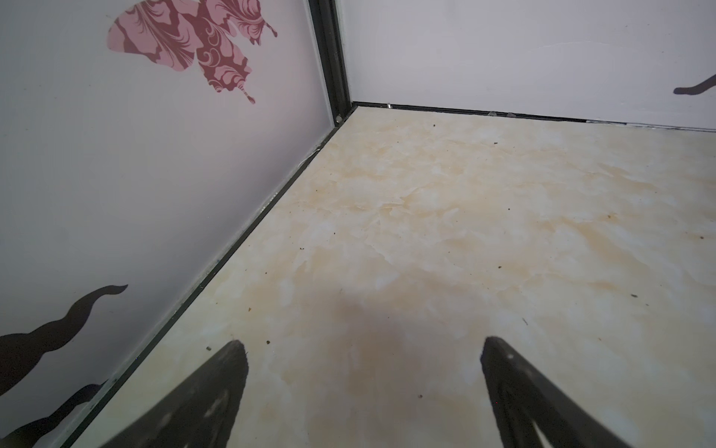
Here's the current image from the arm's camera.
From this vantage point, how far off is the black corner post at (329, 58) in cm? 42.4
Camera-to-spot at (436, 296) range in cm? 19.9
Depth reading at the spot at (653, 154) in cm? 27.2
